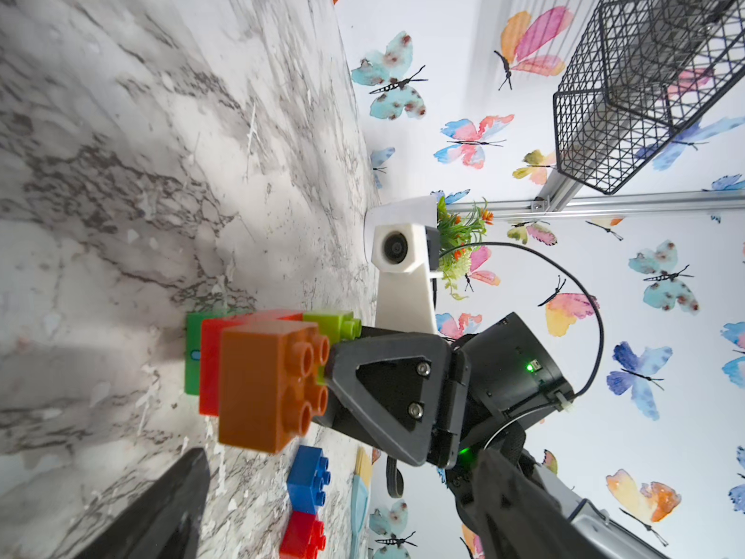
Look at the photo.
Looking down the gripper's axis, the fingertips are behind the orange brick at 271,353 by 0.008 metres.
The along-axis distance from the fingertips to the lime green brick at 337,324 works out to 0.062 metres.
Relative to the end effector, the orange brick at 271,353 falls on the left.
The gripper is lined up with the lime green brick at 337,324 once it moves 0.001 metres left and 0.004 metres up.
